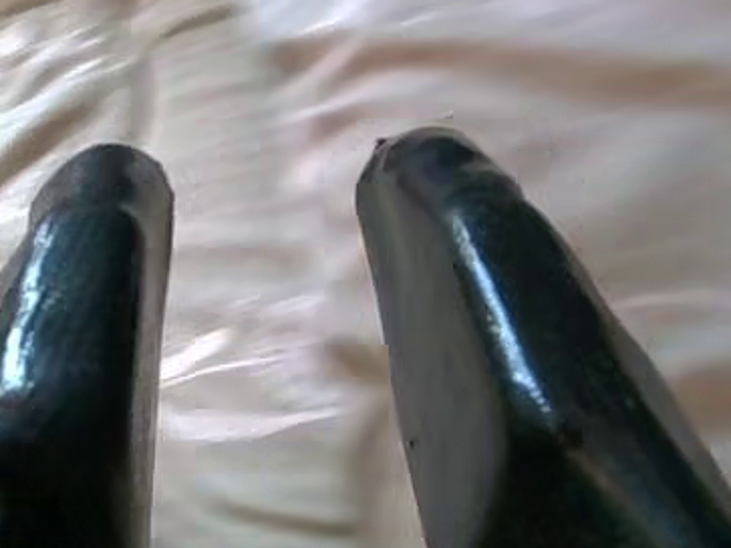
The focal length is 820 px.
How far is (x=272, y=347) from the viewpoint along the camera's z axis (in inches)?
10.01

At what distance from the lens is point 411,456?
0.281 ft

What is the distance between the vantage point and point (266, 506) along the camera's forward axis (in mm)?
230

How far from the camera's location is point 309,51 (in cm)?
34.3

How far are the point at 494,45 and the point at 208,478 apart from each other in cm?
19.4

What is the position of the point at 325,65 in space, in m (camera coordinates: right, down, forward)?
(-0.018, -0.087, 0.333)

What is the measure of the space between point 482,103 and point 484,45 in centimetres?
3.4

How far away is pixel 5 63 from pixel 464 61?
406 mm

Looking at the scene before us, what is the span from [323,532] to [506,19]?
0.688 feet

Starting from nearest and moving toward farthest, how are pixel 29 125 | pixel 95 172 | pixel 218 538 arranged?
pixel 95 172
pixel 218 538
pixel 29 125

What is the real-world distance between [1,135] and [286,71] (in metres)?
0.283

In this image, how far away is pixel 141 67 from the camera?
52.9cm

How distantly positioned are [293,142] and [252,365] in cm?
10.1

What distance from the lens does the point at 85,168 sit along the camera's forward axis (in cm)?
8.0

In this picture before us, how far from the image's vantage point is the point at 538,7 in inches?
12.69

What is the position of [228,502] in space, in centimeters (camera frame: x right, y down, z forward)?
(-4.1, 6.7, 23.2)

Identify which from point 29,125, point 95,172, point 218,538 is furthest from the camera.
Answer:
point 29,125

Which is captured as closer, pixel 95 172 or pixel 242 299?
pixel 95 172

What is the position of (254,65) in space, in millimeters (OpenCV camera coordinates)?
(-49, -91, 346)

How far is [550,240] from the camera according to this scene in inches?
2.92

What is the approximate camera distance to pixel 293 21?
0.363 m

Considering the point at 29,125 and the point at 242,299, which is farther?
the point at 29,125
